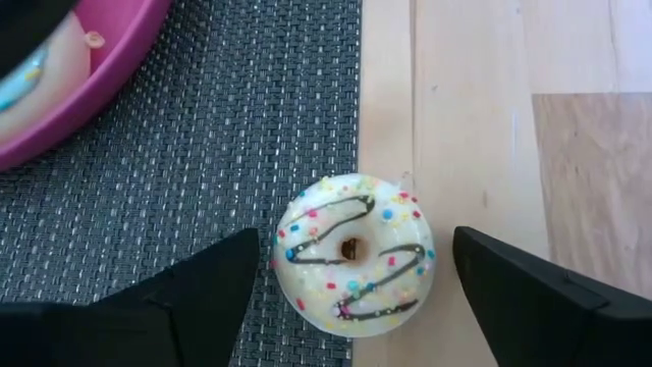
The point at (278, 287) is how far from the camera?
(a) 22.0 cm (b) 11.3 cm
b
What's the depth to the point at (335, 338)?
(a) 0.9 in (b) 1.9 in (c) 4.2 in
c
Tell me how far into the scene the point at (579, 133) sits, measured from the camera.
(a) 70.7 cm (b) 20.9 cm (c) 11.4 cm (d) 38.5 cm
c
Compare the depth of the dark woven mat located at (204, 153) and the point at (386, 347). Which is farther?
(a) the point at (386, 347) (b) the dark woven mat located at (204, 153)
b
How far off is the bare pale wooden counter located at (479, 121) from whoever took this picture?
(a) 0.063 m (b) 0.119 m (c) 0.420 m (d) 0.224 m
b
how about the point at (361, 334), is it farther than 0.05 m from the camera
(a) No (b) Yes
b
